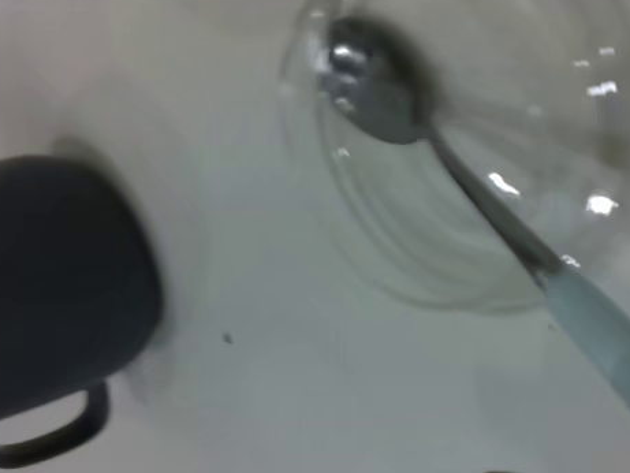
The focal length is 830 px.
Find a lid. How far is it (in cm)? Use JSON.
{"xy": [470, 134], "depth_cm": 19.1}
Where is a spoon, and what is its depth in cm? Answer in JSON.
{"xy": [537, 257], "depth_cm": 19.2}
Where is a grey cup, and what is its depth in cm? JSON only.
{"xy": [38, 298], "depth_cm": 28.4}
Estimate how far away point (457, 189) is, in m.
0.200
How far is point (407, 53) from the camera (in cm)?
19.4
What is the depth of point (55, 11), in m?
0.297
